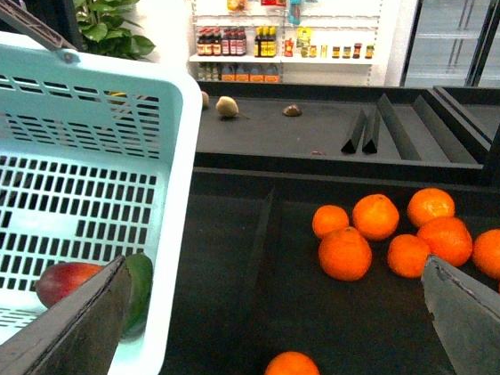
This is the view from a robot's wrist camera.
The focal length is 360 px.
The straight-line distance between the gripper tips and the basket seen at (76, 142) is 416 millimetres.
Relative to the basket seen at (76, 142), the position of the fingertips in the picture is lower.
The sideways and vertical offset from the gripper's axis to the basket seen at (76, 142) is 217 millimetres left and 108 millimetres down.
